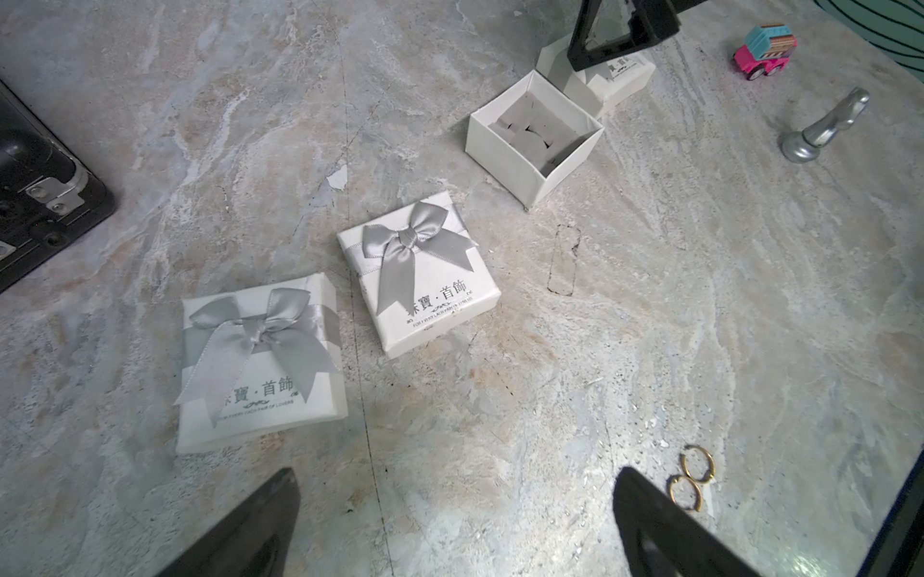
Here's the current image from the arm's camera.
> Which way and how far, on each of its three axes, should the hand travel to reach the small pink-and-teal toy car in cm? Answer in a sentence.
That's 28.8 cm right, 14.6 cm up and 29.7 cm forward.
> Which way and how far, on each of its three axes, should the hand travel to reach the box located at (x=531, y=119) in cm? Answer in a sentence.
That's 6.1 cm right, 8.8 cm up and 23.1 cm forward.
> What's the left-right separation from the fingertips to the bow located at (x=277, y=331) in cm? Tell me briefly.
Close to 9.1 cm left.
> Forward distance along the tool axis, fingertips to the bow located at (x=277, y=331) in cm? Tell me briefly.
7.8 cm along the approach axis.
